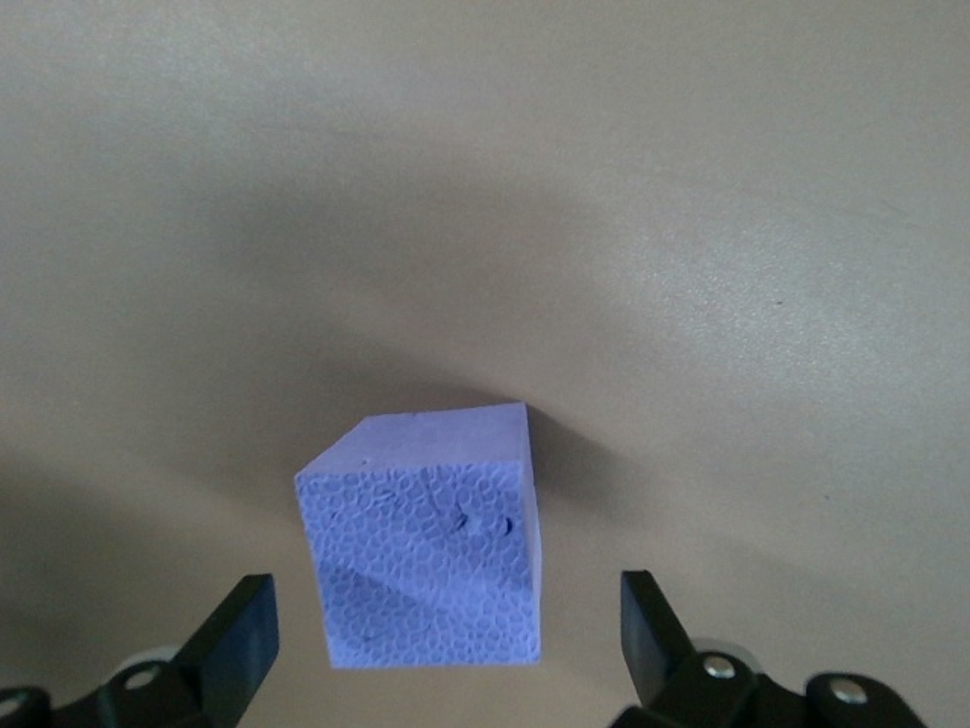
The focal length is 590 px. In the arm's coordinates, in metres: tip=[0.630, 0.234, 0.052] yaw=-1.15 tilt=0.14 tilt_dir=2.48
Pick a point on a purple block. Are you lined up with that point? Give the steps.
Purple block: pixel (419, 511)
Going straight down, the gripper lands at: (450, 580)
Offset right in the image ≈ -0.005 m
Offset up in the image ≈ 0.025 m
Image right, in the arm's axes = (cos(yaw), sin(yaw)) = (cos(-1.15), sin(-1.15)) = (0.408, -0.913)
Image up, in the arm's axes = (-sin(yaw), cos(yaw)) = (0.913, 0.408)
Move = offset right × image right + offset up × image up = -0.005 × (0.408, -0.913) + 0.025 × (0.913, 0.408) = (0.021, 0.015) m
New position = tip + move = (0.630, 0.234) + (0.021, 0.015) = (0.651, 0.249) m
Length of the move = √(0.021² + 0.015²) = 0.026 m
Lined up (within 0.02 m)? 0.026 ≥ 0.02, so no
